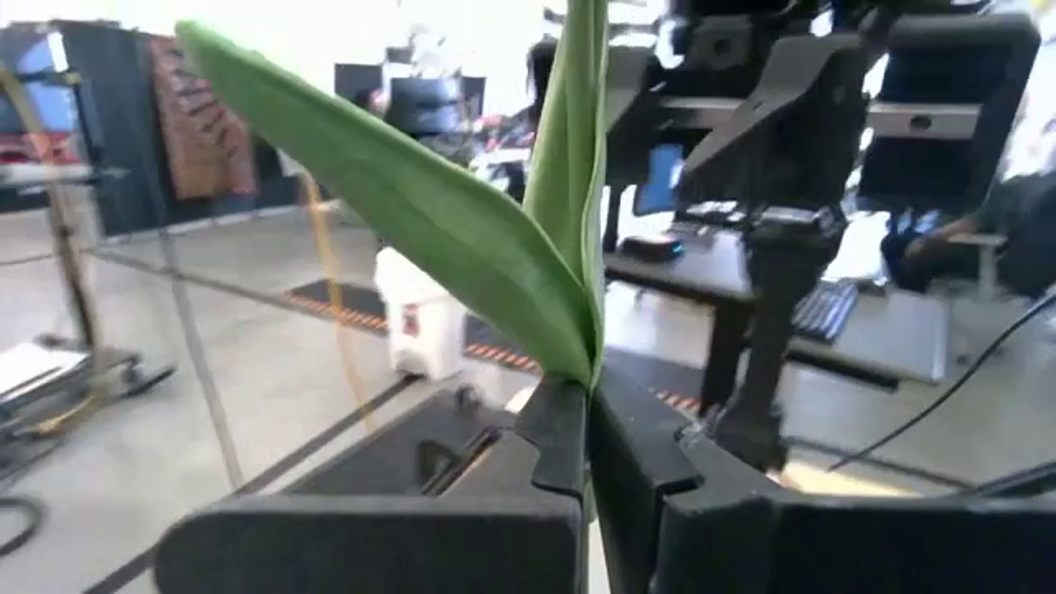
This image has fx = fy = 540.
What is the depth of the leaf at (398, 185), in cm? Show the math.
Physical size ≈ 1.7 cm
Opposite edges: (368, 223), (427, 150)
Size in pixels = √((427 - 368)² + (223 - 150)²) = 94 px
Depth = focal length · physical size / size in pixels = 540 · 1.7 / 94 = 9.8 cm
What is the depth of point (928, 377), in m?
0.999
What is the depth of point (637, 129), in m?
0.213
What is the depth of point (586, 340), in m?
0.101
